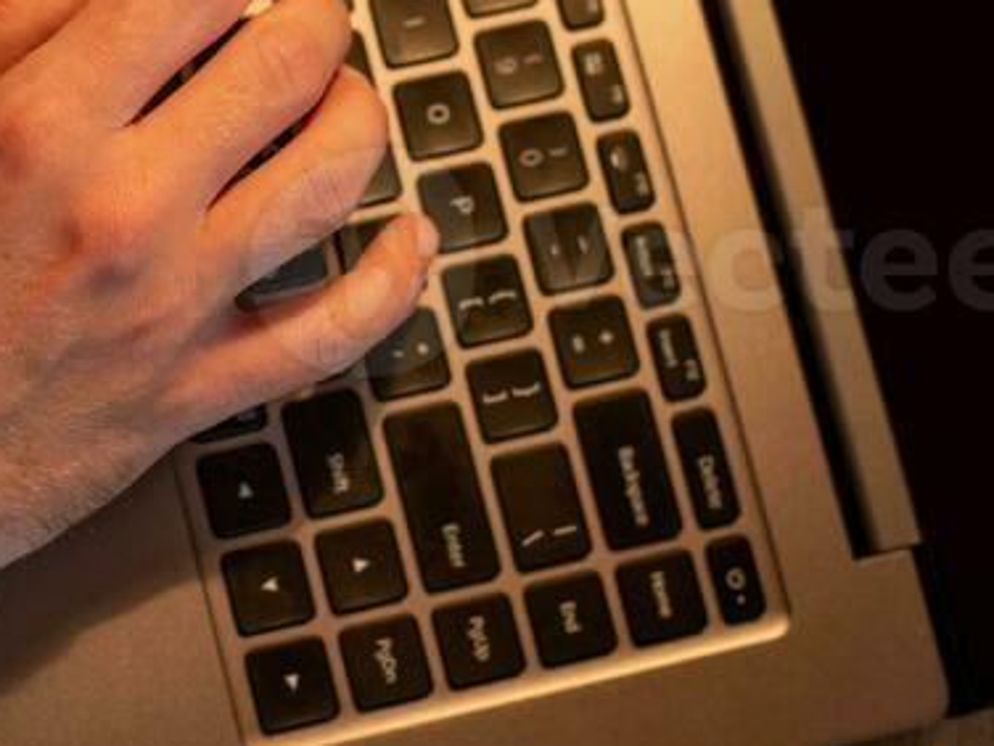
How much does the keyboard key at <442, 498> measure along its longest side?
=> 0.034 meters
